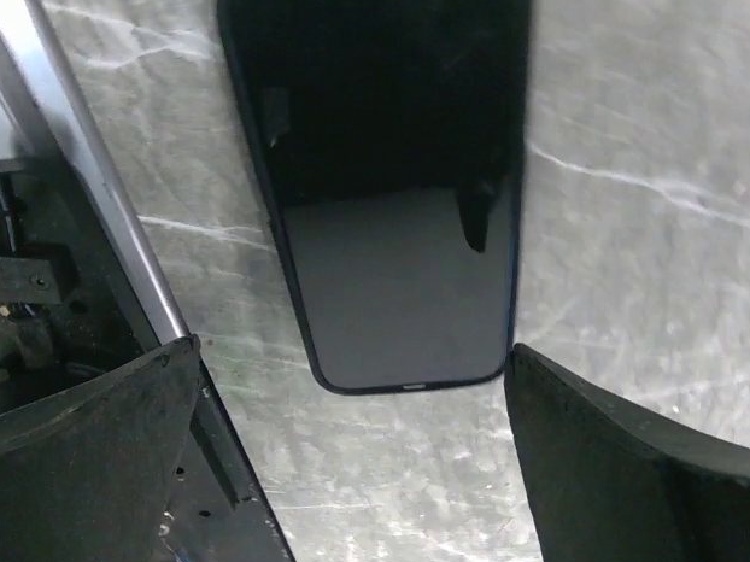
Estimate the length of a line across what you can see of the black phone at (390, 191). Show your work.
Physical span: about 7.7 cm
Opposite edges: (262, 191), (521, 191)
Apparent span = 521 - 262 = 259 px
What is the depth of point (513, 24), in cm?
12.7
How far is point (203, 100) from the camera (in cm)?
14.4
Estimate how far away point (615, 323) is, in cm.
20.2
